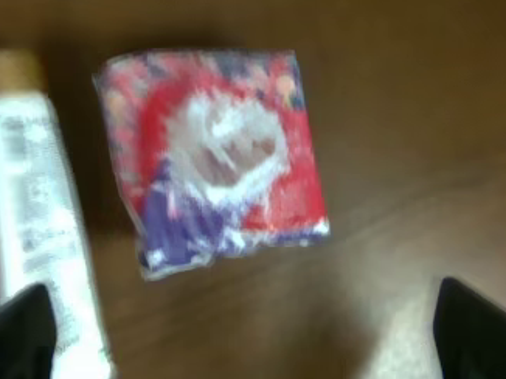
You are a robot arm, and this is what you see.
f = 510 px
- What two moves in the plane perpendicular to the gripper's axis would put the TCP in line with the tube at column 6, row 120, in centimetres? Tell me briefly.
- You'd move 14 cm to the left and 5 cm down.
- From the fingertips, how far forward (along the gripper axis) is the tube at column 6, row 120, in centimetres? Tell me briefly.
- 18 cm or so.
